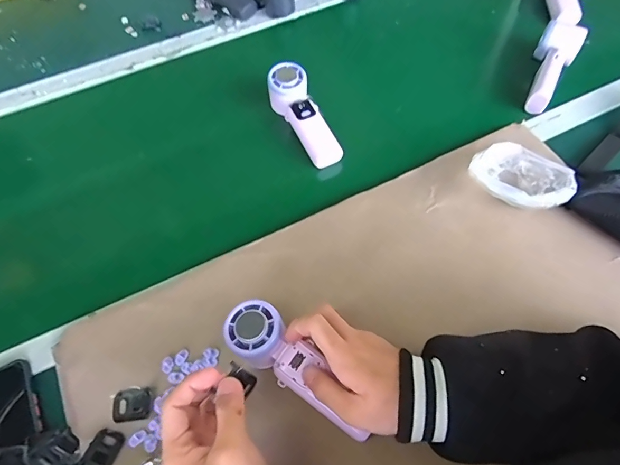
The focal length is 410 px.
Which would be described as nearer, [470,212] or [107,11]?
[470,212]

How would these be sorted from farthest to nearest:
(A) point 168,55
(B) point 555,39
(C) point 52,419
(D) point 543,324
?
(A) point 168,55 → (B) point 555,39 → (D) point 543,324 → (C) point 52,419

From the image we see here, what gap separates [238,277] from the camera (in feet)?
1.524

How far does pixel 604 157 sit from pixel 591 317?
233mm

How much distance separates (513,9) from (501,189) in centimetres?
54.2

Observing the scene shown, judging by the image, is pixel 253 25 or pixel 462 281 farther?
pixel 253 25

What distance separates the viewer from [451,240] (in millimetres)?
494

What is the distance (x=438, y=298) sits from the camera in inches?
19.23

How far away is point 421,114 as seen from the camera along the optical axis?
30.68 inches

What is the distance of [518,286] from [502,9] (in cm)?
62.4

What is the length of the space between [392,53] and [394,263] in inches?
17.47

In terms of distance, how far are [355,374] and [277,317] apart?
95mm

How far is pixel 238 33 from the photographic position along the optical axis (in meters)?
0.713

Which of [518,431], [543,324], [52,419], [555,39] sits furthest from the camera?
[555,39]

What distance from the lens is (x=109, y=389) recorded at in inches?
16.16

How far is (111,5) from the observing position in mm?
767

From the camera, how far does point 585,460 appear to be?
264mm

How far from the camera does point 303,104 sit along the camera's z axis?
0.582 meters

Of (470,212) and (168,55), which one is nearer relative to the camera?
(470,212)

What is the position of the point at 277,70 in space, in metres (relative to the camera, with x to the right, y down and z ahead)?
(-0.047, -0.236, 0.594)

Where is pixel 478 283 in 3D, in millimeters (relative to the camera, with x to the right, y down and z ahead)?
(199, 60, 483)

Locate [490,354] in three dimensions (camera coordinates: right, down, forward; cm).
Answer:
(16.0, 10.8, 36.0)

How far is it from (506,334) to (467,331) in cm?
9.2
